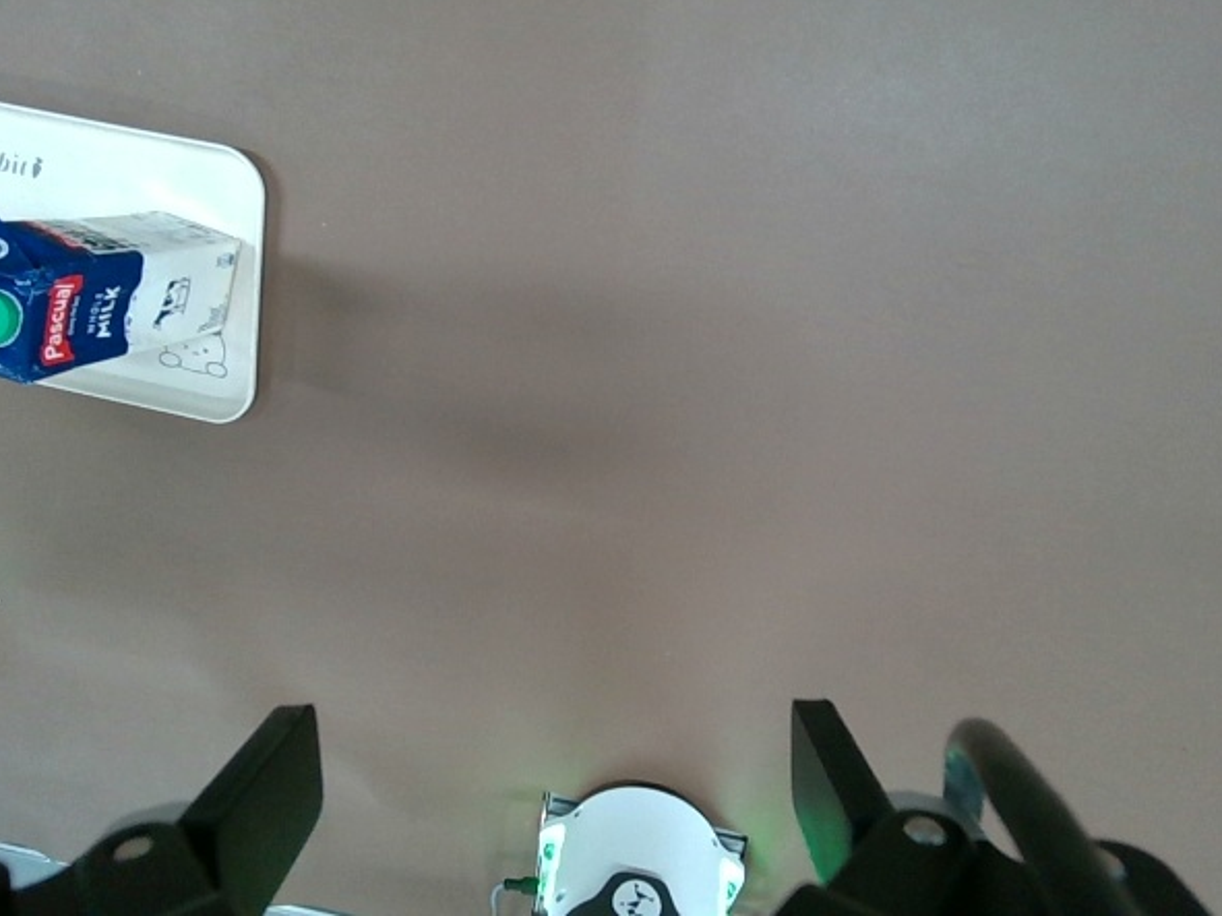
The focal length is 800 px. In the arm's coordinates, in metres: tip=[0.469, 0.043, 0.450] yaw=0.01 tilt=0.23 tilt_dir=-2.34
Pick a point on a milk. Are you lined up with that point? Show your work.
Milk: pixel (44, 307)
Where the gripper would land: (685, 338)
Gap right in the image ≈ -0.357 m
Gap up in the image ≈ 0.045 m
Image right, in the arm's axes = (cos(yaw), sin(yaw)) = (cos(0.01), sin(0.01)) = (1.000, 0.010)
Image up, in the arm's axes = (-sin(yaw), cos(yaw)) = (-0.010, 1.000)
Move = gap right * image right + gap up * image up = -0.357 * (1.000, 0.010) + 0.045 * (-0.010, 1.000) = (-0.357, 0.041) m
Target = tip + move = (0.469, 0.043) + (-0.357, 0.041) = (0.112, 0.084) m
Length of the move = sqrt((-0.357)^2 + 0.041^2) = 0.359 m
Lined up (within 0.02 m)? 0.359 >= 0.02, so no
